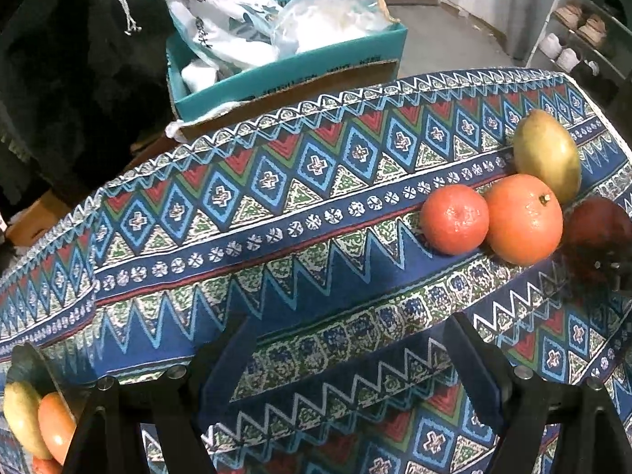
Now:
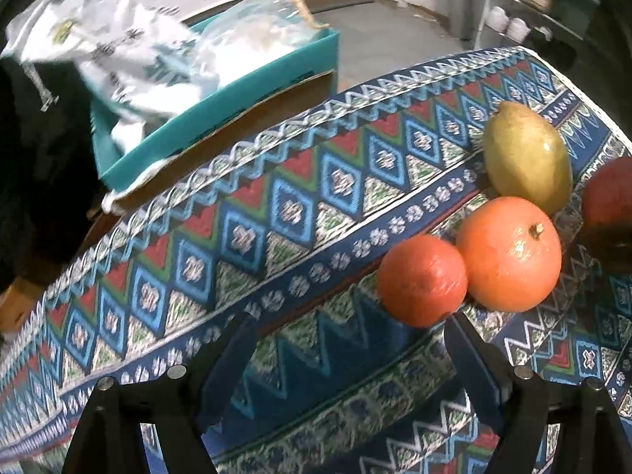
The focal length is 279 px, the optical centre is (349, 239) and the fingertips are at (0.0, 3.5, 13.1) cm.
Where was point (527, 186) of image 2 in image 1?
[543, 173]
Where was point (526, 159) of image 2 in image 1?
[544, 152]
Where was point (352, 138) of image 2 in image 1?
[415, 112]
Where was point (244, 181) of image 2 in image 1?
[326, 122]
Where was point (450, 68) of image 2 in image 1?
[498, 77]
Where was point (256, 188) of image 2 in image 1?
[335, 130]
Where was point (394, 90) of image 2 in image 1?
[451, 84]
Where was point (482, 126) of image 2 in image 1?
[516, 127]
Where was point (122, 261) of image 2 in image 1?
[202, 163]
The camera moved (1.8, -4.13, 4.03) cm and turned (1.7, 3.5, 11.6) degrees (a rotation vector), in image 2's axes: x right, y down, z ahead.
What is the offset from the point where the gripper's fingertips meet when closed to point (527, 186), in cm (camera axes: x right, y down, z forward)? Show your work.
Same point in image 1: (543, 173)
Lens distortion: too large to triangulate
Depth ≈ 14.3 cm
Right of the camera ≈ 10.9 cm
Down from the camera ≈ -3.3 cm
Offset = (right, down, depth) − fingertips = (10.9, -3.3, 14.3) − (0.0, 3.5, 13.1) = (10.9, -6.8, 1.2) cm
Would closing now pinch that exact spot? no
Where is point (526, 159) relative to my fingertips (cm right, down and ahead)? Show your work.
Same point in image 1: (544, 152)
Lens distortion: too large to triangulate
Depth ≈ 13.7 cm
Right of the camera ≈ 10.6 cm
Down from the camera ≈ -4.8 cm
Offset = (right, down, depth) − fingertips = (10.6, -4.8, 13.7) − (0.0, 3.5, 13.1) = (10.6, -8.3, 0.6) cm
Would closing now pinch that exact spot? no
